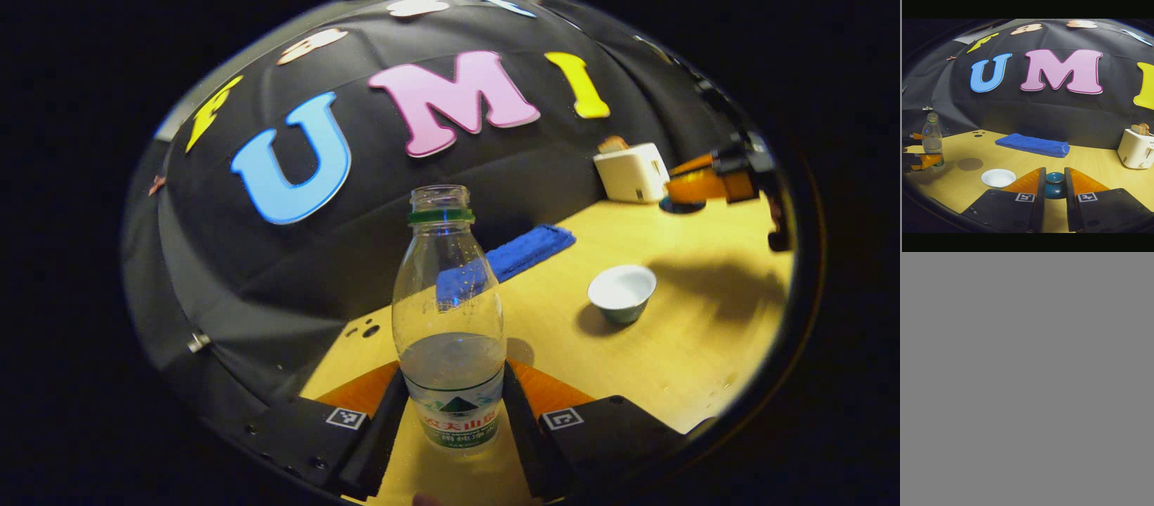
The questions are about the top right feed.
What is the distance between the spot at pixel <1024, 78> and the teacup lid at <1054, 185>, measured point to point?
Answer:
~21.9 inches
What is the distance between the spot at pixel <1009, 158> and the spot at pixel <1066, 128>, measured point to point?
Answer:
~12.3 inches
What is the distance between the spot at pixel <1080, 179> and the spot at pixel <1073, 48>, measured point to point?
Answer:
~23.7 inches
